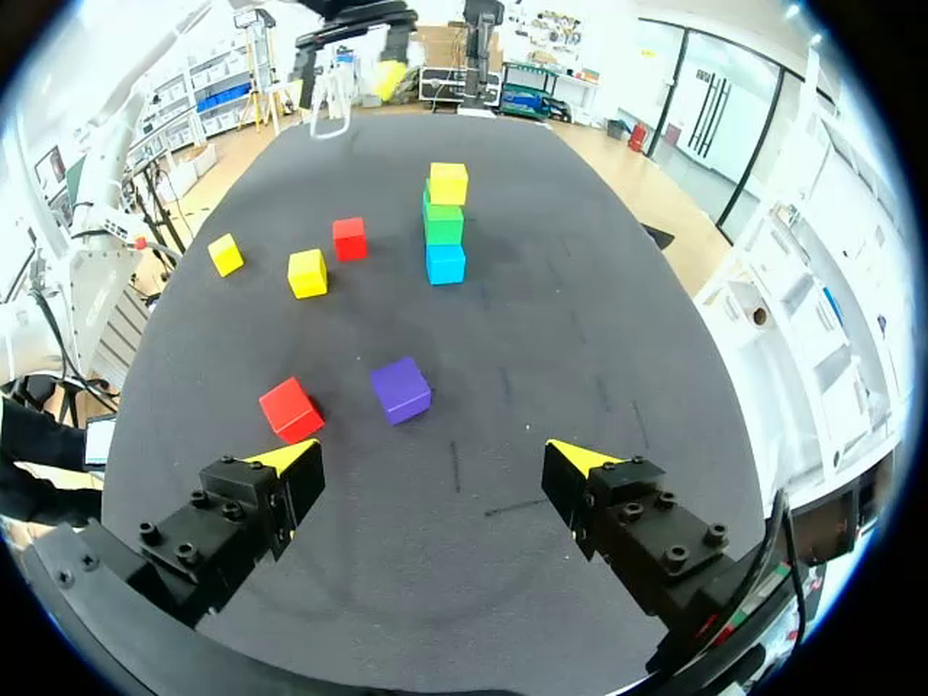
Between the end yellow cube at (226, 257) and the red cube at (292, 413), which is at greater depth?
Answer:
The end yellow cube lies farther out.
Is the purple cube at (403, 392)'s width under 0.02 m? Reply YES or NO.
Answer:
NO.
So how far away from us is the purple cube at (403, 392) in this picture?
Answer:
Close to 0.186 m.
